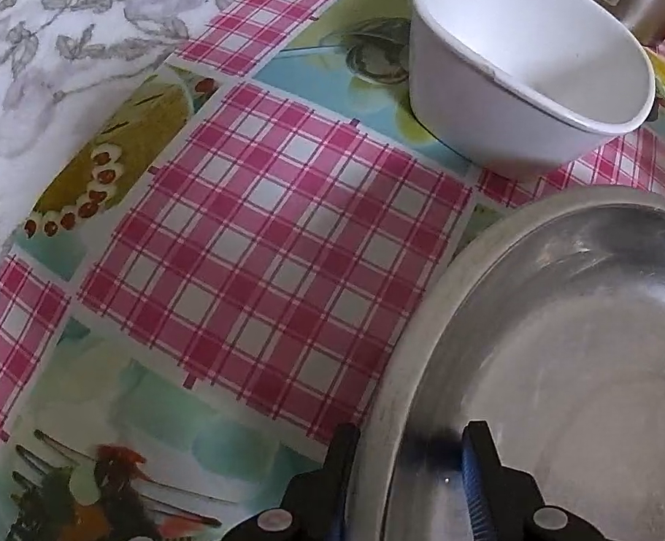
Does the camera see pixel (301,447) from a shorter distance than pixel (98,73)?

yes

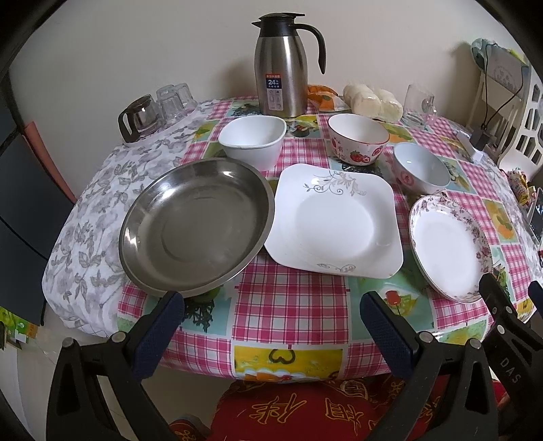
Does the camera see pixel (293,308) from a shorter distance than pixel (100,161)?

yes

